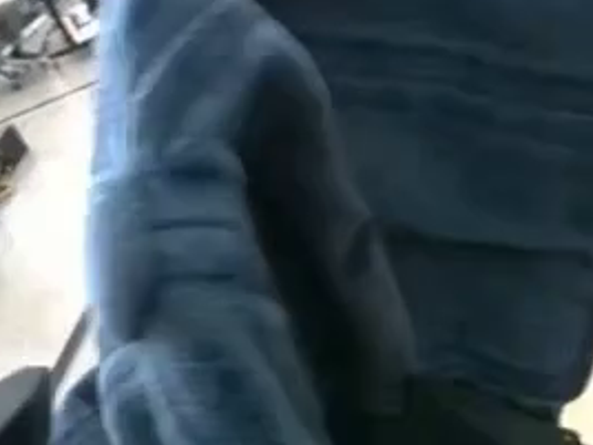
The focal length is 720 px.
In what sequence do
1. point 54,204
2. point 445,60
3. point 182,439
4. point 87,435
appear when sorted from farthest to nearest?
point 54,204, point 87,435, point 445,60, point 182,439

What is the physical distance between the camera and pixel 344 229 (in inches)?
4.06

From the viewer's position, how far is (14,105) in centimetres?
542.2

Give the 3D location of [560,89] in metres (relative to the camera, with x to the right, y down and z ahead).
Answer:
(0.039, -0.020, 0.119)

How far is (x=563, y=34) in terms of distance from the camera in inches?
4.64

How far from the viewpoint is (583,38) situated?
118 millimetres

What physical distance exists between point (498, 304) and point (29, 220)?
3.85 metres

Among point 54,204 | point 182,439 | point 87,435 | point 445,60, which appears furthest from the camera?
point 54,204

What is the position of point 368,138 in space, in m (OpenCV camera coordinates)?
(0.011, -0.013, 0.120)

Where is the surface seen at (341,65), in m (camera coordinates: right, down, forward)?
(0.006, -0.025, 0.118)

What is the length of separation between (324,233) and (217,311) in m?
0.02

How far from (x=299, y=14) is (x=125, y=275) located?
5.3cm

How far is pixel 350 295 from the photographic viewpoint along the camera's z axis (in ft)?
0.35

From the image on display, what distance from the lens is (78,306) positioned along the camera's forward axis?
273.6 centimetres

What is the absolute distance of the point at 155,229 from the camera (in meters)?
0.09

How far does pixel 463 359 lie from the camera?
0.12 metres

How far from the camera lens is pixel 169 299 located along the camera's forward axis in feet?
0.29

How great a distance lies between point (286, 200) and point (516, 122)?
42 mm

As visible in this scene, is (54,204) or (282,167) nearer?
(282,167)

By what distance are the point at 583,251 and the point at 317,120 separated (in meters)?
0.05

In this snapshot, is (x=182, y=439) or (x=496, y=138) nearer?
(x=182, y=439)

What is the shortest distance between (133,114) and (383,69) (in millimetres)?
45

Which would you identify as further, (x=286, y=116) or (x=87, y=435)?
(x=87, y=435)
